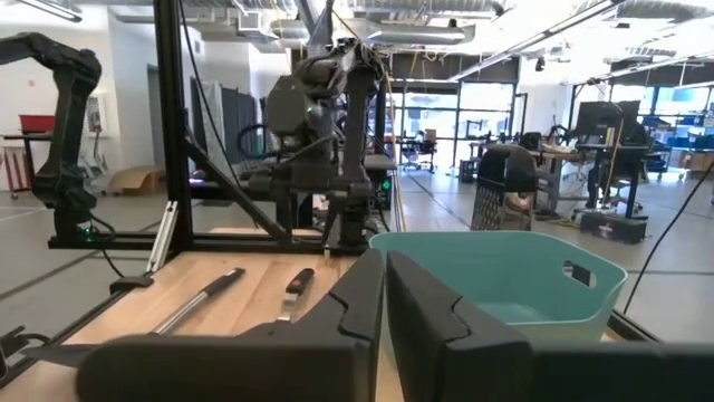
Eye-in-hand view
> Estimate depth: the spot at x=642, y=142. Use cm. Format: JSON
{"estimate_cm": 352.3}
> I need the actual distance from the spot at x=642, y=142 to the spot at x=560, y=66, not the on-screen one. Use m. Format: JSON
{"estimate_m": 1.895}
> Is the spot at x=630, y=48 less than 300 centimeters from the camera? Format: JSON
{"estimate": false}
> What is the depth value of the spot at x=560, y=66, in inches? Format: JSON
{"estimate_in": 193.9}
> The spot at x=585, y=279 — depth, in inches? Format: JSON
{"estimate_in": 18.3}
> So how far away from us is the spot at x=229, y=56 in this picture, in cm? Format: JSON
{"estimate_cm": 522.9}
